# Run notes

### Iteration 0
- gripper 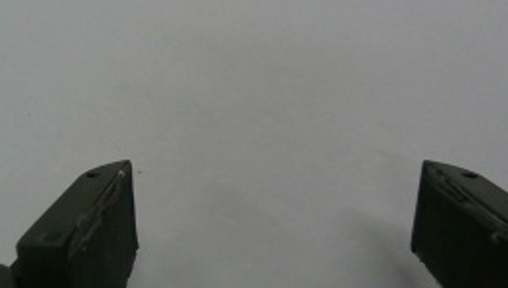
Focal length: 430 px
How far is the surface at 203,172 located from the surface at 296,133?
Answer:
~31mm
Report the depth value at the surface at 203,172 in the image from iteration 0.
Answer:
~126mm

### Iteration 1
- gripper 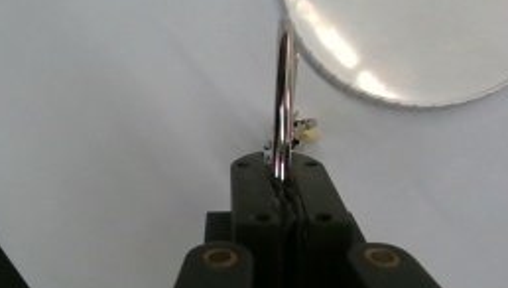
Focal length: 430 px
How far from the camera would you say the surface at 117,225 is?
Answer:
~288mm

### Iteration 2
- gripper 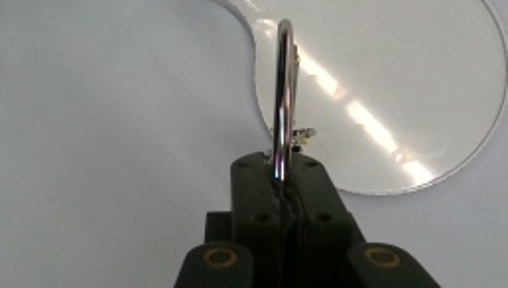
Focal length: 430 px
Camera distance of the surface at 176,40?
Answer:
~330mm
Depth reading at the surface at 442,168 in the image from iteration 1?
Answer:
~264mm

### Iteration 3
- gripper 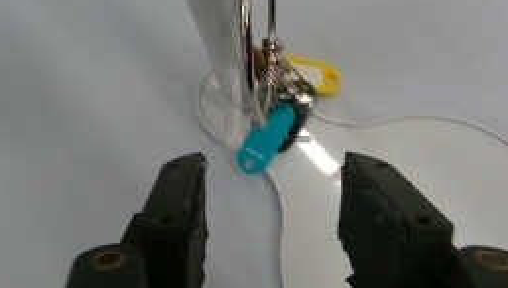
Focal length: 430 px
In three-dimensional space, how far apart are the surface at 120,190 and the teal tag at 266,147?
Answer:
~102mm
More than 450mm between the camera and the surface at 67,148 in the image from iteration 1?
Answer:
No
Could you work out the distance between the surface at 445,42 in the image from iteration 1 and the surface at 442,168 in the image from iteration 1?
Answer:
~75mm
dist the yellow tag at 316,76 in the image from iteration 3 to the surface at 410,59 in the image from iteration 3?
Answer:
~62mm
